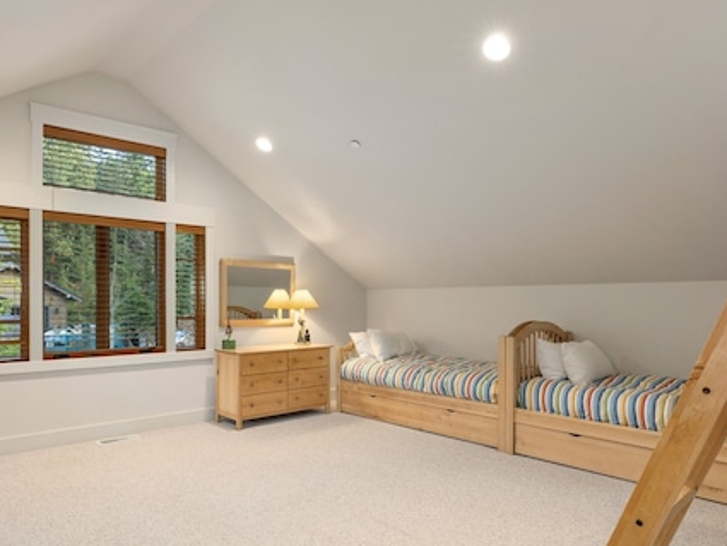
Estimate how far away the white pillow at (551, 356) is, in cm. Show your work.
Edge pixels: (546, 339), (553, 378)
Physical size ≈ 31.2 cm
Apparent size = √((553 - 546)² + (378 - 339)²) = 40 px
Focal length ≈ 520 px
Depth = focal length × physical size / apparent size = 520 × 31.2 / 40 = 405.6 cm
